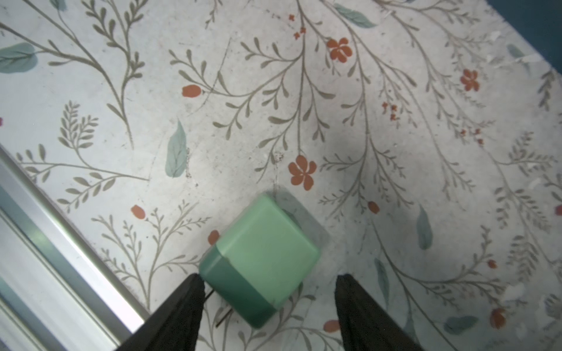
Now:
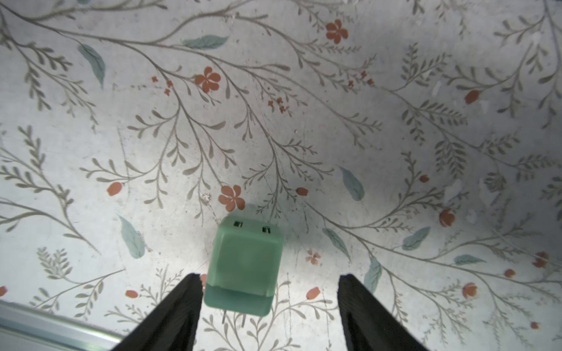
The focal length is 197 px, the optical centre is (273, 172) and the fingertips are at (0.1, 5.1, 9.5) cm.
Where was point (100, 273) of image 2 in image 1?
[118, 169]
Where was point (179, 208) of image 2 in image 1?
[245, 150]
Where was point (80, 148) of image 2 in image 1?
[181, 32]
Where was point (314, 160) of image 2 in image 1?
[400, 183]
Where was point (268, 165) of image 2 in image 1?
[353, 162]
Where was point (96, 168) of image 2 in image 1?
[185, 60]
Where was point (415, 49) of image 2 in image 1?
[529, 137]
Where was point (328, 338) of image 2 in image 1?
out of view
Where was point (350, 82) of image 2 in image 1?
[463, 130]
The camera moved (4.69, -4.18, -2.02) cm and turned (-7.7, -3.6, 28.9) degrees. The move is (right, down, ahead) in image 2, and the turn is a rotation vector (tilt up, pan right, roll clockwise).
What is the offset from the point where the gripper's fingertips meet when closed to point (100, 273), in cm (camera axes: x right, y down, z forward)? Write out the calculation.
Same point in image 1: (118, 169)
Lens distortion: small, but non-square pixels can throw off triangulation
Estimated depth ≈ 13.6 cm
Right of the camera ≈ -12.0 cm
Down from the camera ≈ 6.5 cm
Offset = (right, down, depth) − fingertips = (-12.0, 6.5, 13.6) − (0.1, 5.1, 9.5) = (-12.1, 1.4, 4.1) cm
Between the fingers? no
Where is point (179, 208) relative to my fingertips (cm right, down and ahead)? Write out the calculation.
Same point in image 1: (245, 150)
Lens distortion: small
Without the rotation = (245, 150) rotated by (7.7, 3.6, -28.9) degrees = (243, 138)
Disparity in y = 138 − 208 = -70 px
Pixels from centre = 138 − 172 = -34 px
Depth = (focal length × move down − pixels from centre × move ahead) ÷ disparity = (197 × (-4.18) − (-34) × (-2.02)) ÷ (-70) = (-823.46 − 68.68) ÷ (-70) = -892.14 ÷ (-70) = 12.7 cm
Right of the camera ≈ -6.1 cm
Down from the camera ≈ 2.1 cm
Offset = (right, down, depth) − fingertips = (-6.1, 2.1, 12.7) − (0.1, 5.1, 9.5) = (-6.2, -3.0, 3.2) cm
Between the fingers? no
